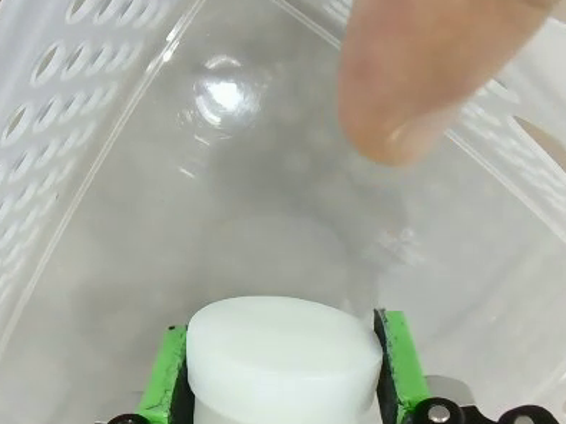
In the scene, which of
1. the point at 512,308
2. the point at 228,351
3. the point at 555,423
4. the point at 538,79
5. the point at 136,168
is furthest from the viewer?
the point at 512,308

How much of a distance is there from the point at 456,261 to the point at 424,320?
23 millimetres

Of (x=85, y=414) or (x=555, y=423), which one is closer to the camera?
(x=555, y=423)

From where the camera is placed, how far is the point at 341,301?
0.165 m

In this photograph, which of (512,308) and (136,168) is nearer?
(136,168)

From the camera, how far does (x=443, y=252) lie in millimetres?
160

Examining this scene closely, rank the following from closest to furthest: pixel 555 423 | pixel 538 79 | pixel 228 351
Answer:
pixel 538 79, pixel 555 423, pixel 228 351

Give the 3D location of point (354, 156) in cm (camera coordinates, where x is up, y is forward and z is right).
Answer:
(1.6, 14.8, 2.1)

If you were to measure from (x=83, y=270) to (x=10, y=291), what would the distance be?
0.095ft

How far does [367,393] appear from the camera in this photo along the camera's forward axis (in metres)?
0.123

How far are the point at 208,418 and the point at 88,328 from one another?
66mm

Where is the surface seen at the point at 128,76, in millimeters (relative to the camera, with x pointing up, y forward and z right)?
(37, 135, -42)

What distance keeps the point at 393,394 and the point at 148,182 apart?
90 millimetres

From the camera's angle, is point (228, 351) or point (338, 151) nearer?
point (228, 351)

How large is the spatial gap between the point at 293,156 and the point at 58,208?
0.240 ft

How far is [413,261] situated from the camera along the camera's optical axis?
0.528 feet

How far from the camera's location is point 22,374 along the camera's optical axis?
0.172 meters

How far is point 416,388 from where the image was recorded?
112 millimetres

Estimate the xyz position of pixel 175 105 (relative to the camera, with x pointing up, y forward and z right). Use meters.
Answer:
(0.030, 0.141, -0.030)

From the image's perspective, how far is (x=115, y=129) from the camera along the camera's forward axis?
142 mm

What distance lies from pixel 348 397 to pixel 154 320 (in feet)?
0.244

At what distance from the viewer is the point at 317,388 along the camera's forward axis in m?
0.117

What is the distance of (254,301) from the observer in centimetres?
13.7
